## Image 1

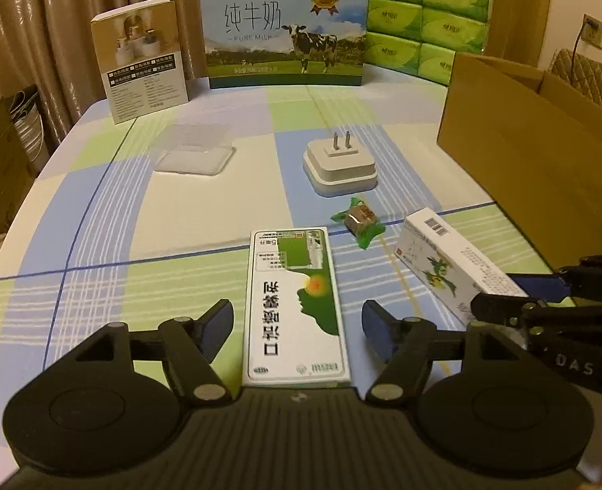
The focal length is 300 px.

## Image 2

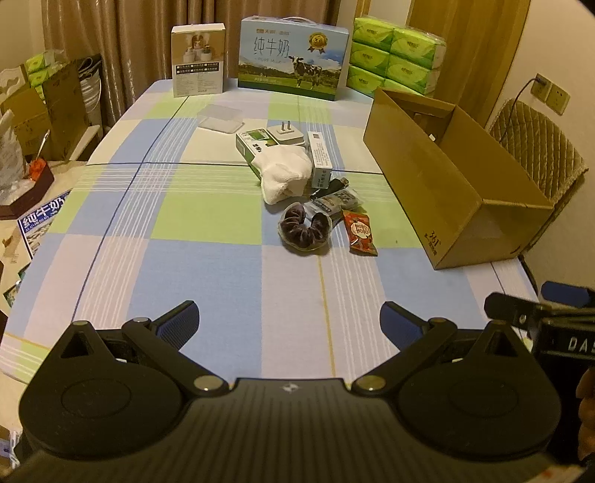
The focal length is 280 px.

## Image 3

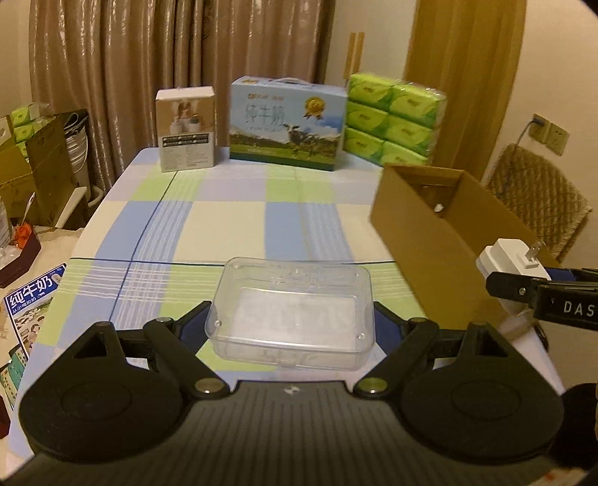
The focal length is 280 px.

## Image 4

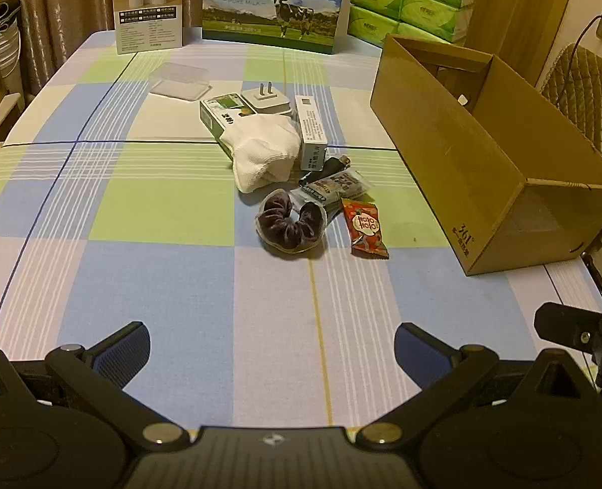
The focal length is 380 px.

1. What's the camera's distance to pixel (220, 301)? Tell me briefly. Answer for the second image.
Pixel (220, 301) has a depth from the camera of 28.1 cm.
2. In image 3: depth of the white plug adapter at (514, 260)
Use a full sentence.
The range from the camera to the white plug adapter at (514, 260) is 16.8 cm.
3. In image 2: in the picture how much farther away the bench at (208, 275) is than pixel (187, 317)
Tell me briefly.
Depth-wise, the bench at (208, 275) exceeds pixel (187, 317) by 18.2 cm.
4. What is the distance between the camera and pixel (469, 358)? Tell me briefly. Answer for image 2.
Pixel (469, 358) lies at roughly 6.1 cm from the camera.
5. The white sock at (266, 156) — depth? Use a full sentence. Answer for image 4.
The distance between the lens and the white sock at (266, 156) is 35.9 cm.
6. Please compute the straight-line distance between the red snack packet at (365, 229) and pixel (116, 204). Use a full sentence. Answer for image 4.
Between the red snack packet at (365, 229) and pixel (116, 204), the distance is 25.2 cm.
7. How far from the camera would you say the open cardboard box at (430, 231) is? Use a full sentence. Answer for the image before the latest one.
The camera depth at the open cardboard box at (430, 231) is 34.6 cm.
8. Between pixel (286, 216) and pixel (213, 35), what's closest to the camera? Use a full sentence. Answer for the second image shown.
Comparing pixel (286, 216) with pixel (213, 35), the nearer to the camera is pixel (286, 216).
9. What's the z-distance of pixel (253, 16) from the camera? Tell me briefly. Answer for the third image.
Measured from the camera, pixel (253, 16) is 103.7 cm away.
